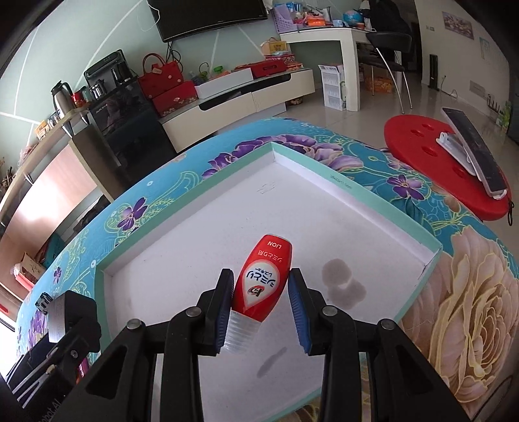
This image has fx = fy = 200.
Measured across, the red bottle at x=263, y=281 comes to 26 millimeters.
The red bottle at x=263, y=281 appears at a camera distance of 104 millimeters.
